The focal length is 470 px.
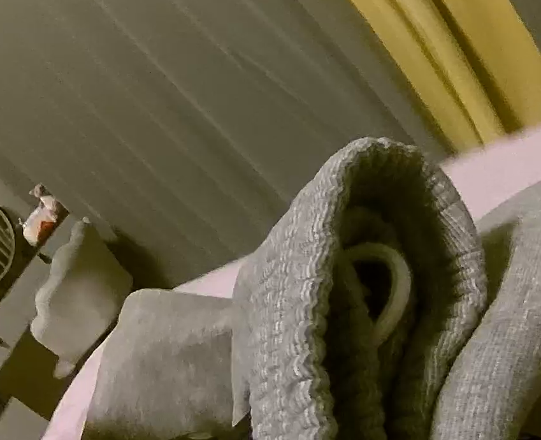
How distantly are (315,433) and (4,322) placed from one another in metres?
2.08

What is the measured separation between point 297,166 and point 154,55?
0.57 meters

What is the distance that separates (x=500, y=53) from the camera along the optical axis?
0.96 metres

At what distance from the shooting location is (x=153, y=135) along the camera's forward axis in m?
1.61

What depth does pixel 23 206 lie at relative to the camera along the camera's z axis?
2292mm

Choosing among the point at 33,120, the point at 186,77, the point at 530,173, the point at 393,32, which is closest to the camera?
the point at 530,173

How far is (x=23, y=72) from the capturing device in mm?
1670

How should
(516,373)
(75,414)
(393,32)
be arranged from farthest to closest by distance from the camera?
(393,32) → (75,414) → (516,373)

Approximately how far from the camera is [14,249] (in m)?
2.21

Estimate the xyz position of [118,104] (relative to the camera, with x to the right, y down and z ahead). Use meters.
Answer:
(-0.539, -0.413, 1.580)

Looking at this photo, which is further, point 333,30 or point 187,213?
point 187,213

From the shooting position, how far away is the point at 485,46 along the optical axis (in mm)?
973

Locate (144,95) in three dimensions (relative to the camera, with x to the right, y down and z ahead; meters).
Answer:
(-0.423, -0.419, 1.510)

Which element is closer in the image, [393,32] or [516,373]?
[516,373]

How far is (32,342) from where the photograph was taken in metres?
1.77

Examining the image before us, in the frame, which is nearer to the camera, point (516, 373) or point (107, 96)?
point (516, 373)

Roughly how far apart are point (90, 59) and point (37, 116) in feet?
1.56

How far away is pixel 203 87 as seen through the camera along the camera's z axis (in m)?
1.39

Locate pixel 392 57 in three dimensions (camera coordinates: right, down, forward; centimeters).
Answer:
(28.0, -40.6, 109.5)

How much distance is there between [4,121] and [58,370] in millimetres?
1135

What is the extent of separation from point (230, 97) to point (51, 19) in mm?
764

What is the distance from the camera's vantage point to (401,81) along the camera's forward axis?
113.7 centimetres

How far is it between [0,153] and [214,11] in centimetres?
149.4
